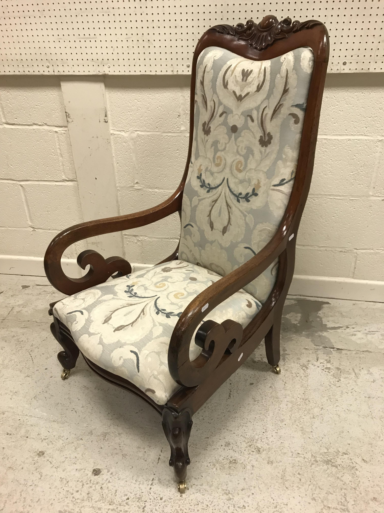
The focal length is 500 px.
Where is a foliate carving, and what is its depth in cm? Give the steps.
Location: (264, 30)
Opposite edges: (210, 29), (320, 23)
Apparent size = √((320 − 210)² + (29 − 23)²) = 110 px
Real size ≈ 27.7 cm
Distance from the camera = focal length × real size ÷ apparent size = 500 × 27.7 ÷ 110 = 125.9 cm
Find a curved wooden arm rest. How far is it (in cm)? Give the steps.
Location: (212, 329)
Opposite edges: (174, 378), (281, 231)
Apparent size = √((281 − 174)² + (378 − 231)²) = 182 px
Real size ≈ 41.1 cm
Distance from the camera = focal length × real size ÷ apparent size = 500 × 41.1 ÷ 182 = 112.9 cm
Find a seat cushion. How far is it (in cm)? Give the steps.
Location: (144, 321)
Opposite edges: (74, 340), (248, 294)
Apparent size = √((248 − 74)² + (340 − 294)²) = 180 px
Real size ≈ 45.2 cm
Distance from the camera = focal length × real size ÷ apparent size = 500 × 45.2 ÷ 180 = 125.6 cm
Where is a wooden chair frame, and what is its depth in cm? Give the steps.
Location: (280, 245)
Opposite edges: (180, 489), (291, 22)
Apparent size = √((291 − 180)² + (489 − 22)²) = 480 px
Real size ≈ 118.2 cm
Distance from the camera = focal length × real size ÷ apparent size = 500 × 118.2 ÷ 480 = 123.1 cm
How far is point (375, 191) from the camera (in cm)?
168.7
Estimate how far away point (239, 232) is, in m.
1.340
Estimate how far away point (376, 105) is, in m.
1.562
